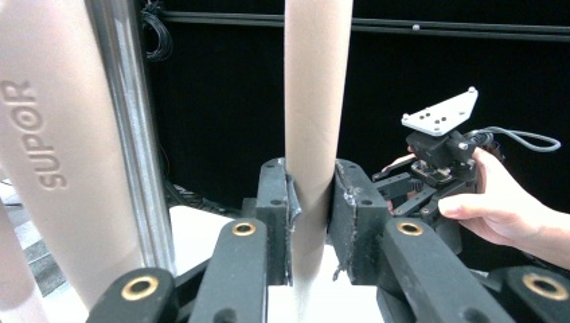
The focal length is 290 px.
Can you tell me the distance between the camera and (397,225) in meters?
0.071

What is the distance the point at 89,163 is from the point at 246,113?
1.173 m

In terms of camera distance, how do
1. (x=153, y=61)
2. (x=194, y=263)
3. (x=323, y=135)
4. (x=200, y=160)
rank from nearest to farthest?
1. (x=323, y=135)
2. (x=194, y=263)
3. (x=153, y=61)
4. (x=200, y=160)

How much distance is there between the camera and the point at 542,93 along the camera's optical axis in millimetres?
896

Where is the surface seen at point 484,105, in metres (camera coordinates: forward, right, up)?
(0.957, 0.668, 0.182)

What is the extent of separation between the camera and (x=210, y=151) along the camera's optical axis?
135.3 cm

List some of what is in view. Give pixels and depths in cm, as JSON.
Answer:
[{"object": "wide beige handle marked SUPOR", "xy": [47, 150], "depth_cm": 6.0}]

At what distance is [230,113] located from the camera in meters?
1.239

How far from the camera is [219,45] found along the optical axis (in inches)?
44.52

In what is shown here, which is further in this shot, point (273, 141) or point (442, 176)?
point (273, 141)

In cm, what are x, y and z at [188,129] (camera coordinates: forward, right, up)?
(134.0, -43.3, 14.1)

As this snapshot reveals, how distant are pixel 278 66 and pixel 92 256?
1.091m

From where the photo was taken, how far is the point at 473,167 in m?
0.265

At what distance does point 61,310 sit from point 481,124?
1.190m

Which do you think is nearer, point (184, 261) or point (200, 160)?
point (184, 261)

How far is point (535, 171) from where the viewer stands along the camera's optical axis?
0.982 meters

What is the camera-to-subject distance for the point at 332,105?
0.081m

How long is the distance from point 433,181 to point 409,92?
0.832 m
